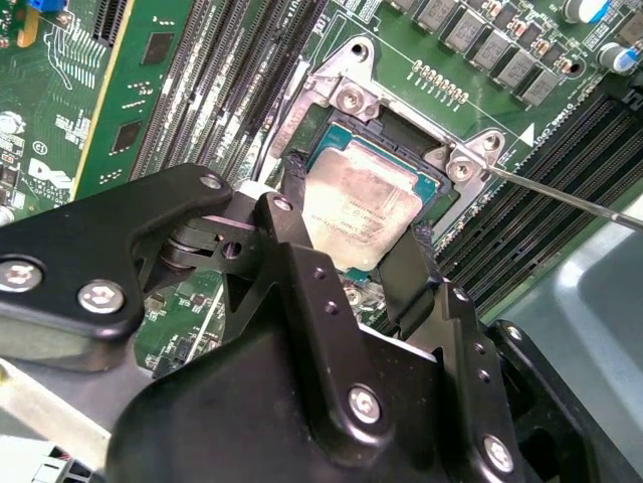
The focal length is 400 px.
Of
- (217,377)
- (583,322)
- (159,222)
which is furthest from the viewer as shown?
(583,322)

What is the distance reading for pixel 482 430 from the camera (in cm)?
7.0

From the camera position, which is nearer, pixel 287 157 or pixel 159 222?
pixel 159 222

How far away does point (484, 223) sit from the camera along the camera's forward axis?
15.4cm

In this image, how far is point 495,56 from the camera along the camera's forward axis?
0.388 ft

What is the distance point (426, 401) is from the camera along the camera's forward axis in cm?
7.9

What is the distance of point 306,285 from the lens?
0.262ft

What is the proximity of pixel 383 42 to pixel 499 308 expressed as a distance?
0.125 meters

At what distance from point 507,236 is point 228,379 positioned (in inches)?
5.22

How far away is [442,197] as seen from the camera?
15.1 centimetres

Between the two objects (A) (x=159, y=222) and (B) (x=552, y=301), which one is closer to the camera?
(A) (x=159, y=222)

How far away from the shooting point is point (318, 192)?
142mm

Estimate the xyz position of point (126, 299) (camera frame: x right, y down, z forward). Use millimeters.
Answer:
(-31, 10, 63)

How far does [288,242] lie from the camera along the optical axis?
0.090m

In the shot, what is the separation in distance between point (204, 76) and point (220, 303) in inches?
3.98

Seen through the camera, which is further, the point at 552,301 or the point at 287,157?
the point at 552,301

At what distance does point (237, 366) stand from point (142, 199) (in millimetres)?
44

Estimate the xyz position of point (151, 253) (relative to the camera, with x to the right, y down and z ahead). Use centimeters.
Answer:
(-3.7, 0.3, 8.7)

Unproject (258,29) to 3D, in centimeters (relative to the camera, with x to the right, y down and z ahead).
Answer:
(-1.9, -6.4, 12.1)

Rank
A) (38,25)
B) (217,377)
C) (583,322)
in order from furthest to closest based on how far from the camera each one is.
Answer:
(583,322) > (38,25) > (217,377)

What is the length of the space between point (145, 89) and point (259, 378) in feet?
0.315

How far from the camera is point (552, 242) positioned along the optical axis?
16.0 centimetres

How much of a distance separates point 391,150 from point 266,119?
0.044 metres
